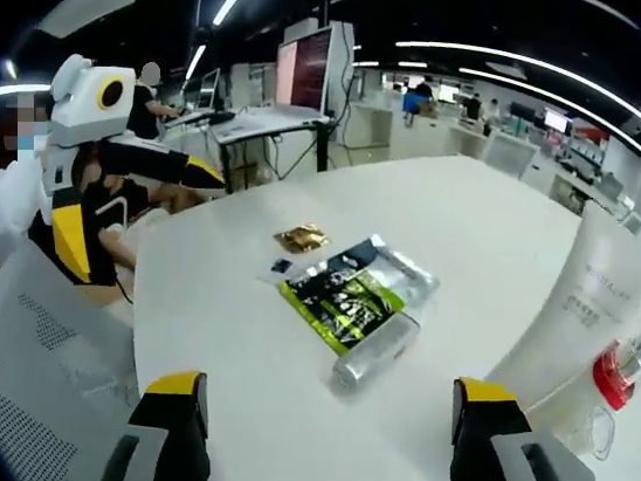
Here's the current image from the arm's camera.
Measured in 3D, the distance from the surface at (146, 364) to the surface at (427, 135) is 2.74 metres.
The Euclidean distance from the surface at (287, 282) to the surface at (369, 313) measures 0.10 metres.
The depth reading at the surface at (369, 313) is 0.24 metres.
